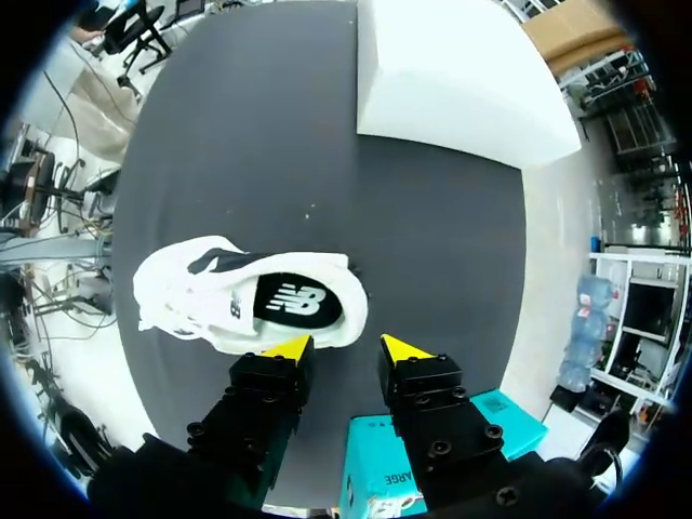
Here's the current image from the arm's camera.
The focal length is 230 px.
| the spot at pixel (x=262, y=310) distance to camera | 0.225 m |
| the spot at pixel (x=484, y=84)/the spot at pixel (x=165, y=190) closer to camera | the spot at pixel (x=484, y=84) |
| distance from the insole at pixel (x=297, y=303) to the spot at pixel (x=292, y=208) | 0.112 m |
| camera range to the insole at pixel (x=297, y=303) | 0.227 m |
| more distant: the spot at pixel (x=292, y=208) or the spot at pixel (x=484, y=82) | the spot at pixel (x=292, y=208) |
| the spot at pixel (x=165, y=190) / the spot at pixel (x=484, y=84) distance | 0.404 m |
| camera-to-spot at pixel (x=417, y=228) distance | 0.283 m |
